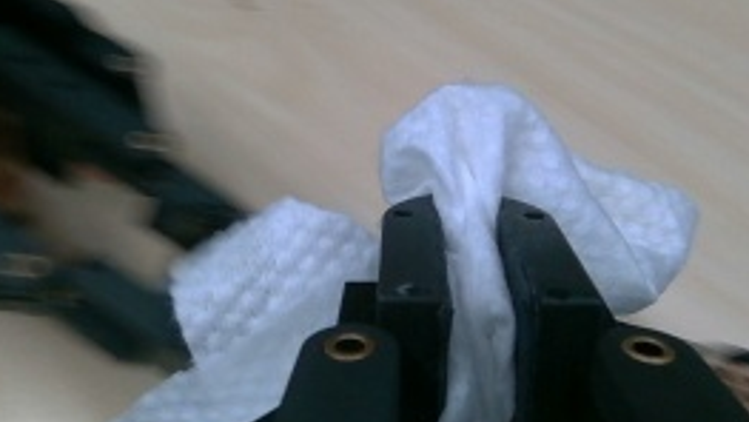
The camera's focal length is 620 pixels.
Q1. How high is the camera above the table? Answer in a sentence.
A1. The camera is at 16.6 centimetres.

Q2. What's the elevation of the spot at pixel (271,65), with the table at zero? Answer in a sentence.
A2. It's 0.0 centimetres up.

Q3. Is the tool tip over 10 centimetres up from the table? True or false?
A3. False.

